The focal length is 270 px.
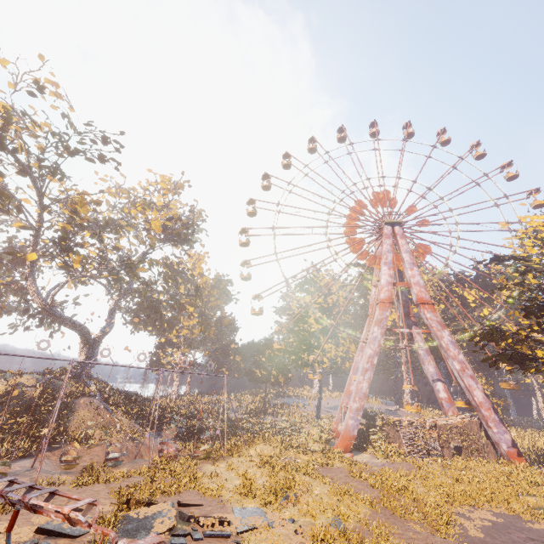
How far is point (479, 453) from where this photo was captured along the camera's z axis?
2630cm

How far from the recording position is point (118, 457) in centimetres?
1891

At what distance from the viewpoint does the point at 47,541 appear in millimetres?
9125

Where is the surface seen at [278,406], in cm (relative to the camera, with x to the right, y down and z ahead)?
(114, 2410, 4866)

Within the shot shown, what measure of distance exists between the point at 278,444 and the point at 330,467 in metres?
4.73

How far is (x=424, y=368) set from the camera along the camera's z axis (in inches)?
1368

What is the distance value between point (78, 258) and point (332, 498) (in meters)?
24.7

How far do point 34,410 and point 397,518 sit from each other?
1004 inches

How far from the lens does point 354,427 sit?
26.0 metres

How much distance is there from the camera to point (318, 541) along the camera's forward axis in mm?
10125

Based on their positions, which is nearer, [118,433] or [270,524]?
[270,524]

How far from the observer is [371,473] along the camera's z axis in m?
18.1

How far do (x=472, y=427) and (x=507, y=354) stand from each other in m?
12.2

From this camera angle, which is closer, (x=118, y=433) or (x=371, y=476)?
(x=371, y=476)

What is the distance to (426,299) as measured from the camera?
31.2 metres

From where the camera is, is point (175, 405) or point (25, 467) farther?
point (175, 405)

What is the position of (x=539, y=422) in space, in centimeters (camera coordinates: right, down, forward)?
(6812, 3845, 6931)

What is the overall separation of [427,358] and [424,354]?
0.56 metres

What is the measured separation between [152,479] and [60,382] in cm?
1666

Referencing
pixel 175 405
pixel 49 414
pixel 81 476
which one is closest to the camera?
pixel 81 476

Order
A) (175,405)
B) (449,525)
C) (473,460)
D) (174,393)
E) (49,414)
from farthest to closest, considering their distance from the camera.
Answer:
1. (174,393)
2. (175,405)
3. (473,460)
4. (49,414)
5. (449,525)

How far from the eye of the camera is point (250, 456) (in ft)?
73.4

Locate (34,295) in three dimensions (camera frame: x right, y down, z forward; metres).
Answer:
(-22.33, 2.20, 25.56)
